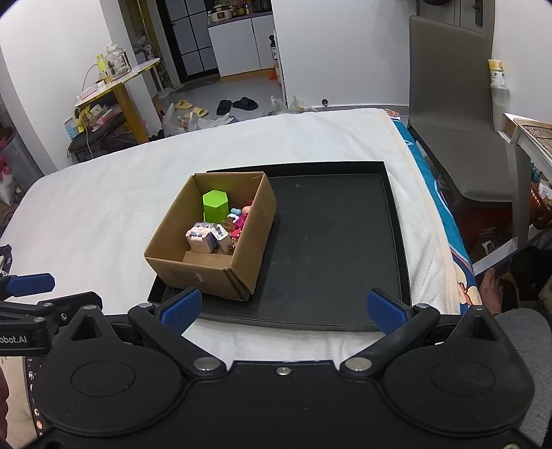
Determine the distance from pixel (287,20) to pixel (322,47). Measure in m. 0.28 m.
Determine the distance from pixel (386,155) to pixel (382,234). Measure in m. 0.25 m.
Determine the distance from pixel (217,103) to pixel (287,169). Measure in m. 1.92 m.
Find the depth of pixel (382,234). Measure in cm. 44 cm.
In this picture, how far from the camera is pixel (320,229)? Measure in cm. 46 cm.
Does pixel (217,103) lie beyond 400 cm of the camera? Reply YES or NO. NO.
